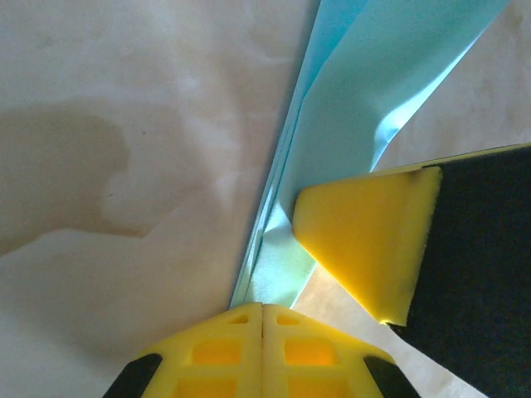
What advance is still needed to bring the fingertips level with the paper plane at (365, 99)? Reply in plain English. 0.039 m more.
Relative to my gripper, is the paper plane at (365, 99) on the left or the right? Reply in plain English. I'd say right.
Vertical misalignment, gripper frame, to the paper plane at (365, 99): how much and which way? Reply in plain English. 0.056 m up.
